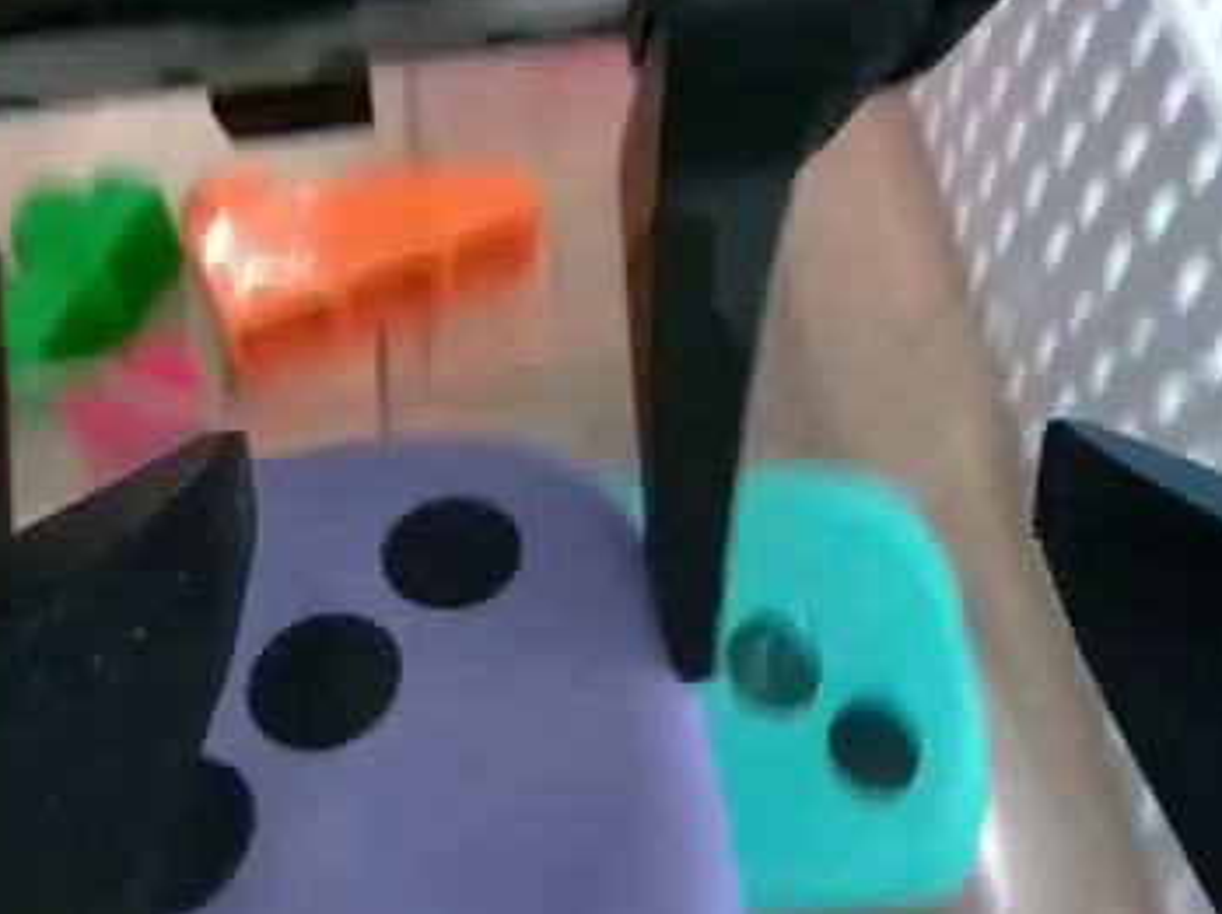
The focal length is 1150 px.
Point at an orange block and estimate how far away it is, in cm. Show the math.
Location: (341, 253)
Edges: (209, 282), (530, 182)
Span in the image = √((530 - 209)² + (282 - 182)²) = 336 px
Real span ≈ 9.5 cm
Distance from the camera = focal length × real span / span in the image = 1150 × 9.5 / 336 = 32.5 cm
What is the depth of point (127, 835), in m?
0.08
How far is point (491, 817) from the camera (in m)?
0.11
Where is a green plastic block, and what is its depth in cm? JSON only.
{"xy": [92, 274], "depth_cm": 30.2}
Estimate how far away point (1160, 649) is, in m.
0.09
